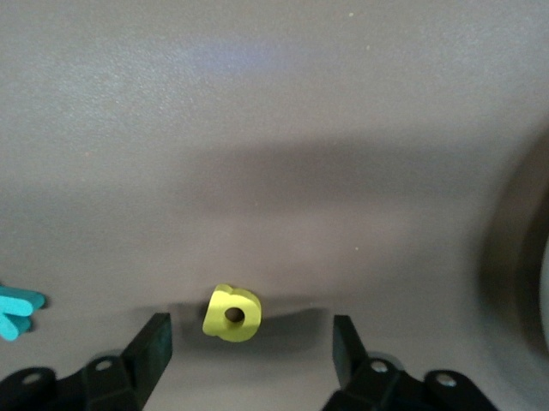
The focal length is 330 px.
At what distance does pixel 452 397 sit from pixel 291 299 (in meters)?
0.08

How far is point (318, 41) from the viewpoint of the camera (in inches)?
5.26

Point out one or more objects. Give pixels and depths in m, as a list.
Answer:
- yellow round-bowled letter (232,314): 0.160 m

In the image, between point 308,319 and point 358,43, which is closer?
point 358,43

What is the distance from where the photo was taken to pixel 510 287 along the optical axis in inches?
6.23

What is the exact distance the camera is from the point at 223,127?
0.460 ft

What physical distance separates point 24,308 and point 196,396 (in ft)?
0.30

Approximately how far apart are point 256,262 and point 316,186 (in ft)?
0.15

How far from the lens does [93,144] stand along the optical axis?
14.1cm

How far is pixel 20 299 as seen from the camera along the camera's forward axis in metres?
0.15

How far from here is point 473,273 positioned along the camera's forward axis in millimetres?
157

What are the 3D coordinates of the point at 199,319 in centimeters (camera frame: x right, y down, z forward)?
(-3.7, 5.5, 16.0)

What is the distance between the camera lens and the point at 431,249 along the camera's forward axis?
154mm

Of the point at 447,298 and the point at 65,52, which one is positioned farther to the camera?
the point at 447,298

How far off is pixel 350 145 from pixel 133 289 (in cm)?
12.0

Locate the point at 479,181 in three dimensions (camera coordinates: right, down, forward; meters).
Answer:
(0.091, -0.011, 0.147)

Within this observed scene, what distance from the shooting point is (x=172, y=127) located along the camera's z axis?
14.0 centimetres

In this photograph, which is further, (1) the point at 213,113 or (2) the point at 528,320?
(2) the point at 528,320
